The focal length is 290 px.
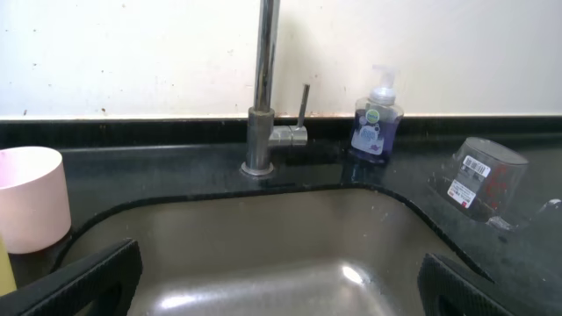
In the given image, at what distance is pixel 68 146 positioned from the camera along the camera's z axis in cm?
42.9

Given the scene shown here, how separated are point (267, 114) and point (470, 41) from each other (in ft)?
1.532

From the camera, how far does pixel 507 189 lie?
40.7 cm

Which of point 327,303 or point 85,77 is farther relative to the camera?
point 327,303

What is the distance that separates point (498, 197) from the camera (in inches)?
15.92

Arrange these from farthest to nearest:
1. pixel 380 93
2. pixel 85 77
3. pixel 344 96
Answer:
pixel 344 96 > pixel 380 93 > pixel 85 77

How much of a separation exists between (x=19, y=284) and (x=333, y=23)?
1.681 feet

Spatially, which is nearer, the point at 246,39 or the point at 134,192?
the point at 134,192

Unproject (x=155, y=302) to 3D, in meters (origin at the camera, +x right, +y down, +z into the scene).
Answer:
(-0.179, 0.206, 0.414)

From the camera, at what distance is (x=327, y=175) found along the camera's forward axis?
45.6 cm

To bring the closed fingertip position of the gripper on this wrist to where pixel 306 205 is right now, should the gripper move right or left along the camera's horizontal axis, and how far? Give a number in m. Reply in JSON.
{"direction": "right", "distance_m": 0.041}

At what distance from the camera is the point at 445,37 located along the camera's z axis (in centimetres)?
55.0

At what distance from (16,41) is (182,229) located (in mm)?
321

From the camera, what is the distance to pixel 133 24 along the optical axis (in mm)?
393

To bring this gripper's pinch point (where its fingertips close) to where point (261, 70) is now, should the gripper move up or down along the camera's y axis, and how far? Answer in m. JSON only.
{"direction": "up", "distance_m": 0.152}

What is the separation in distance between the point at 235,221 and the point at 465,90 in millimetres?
571

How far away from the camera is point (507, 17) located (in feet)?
1.866

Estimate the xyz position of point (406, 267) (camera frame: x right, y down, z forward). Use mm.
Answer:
(183, 155, 415)

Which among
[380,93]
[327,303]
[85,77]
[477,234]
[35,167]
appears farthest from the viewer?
[380,93]

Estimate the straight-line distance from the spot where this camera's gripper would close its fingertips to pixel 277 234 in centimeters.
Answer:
35.9

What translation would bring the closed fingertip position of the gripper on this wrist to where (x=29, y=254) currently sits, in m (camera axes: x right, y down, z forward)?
(-0.239, 0.055, 0.175)

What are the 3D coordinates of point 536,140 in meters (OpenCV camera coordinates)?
(0.634, -0.051, 0.704)

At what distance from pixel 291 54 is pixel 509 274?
0.416 metres

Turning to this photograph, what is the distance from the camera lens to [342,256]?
50.1cm

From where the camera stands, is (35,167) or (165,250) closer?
(35,167)

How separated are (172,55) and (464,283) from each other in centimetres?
44.8

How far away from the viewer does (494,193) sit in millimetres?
405
